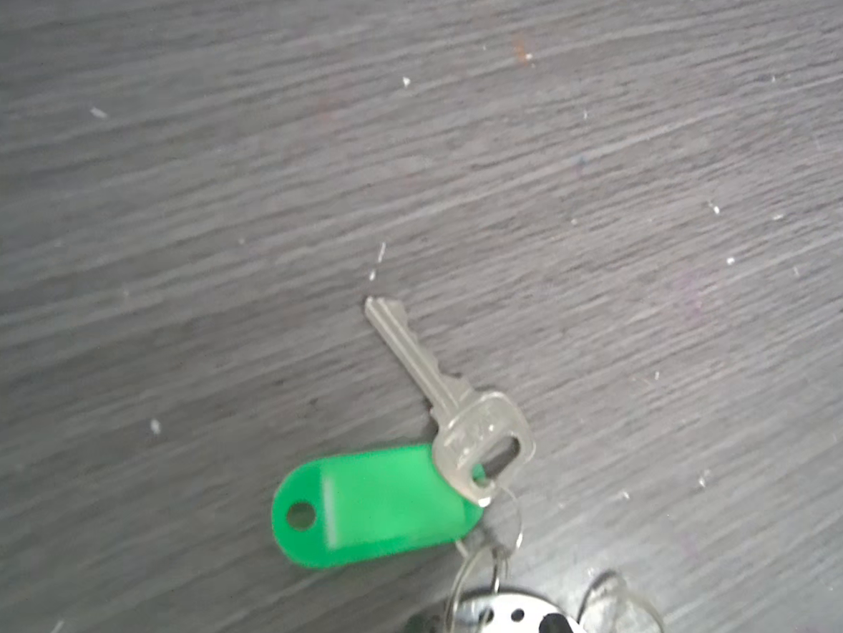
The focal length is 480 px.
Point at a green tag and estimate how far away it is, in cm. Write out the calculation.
Pixel: (368, 504)
Edges: (272, 523), (451, 487)
Size in pixels = sqrt((451 - 272)^2 + (523 - 487)^2) = 183 px
Physical size ≈ 4.1 cm
Depth = focal length * physical size / size in pixels = 480 * 4.1 / 183 = 10.8 cm
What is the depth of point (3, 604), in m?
0.10
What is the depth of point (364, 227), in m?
0.12
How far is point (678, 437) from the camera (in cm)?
13.5
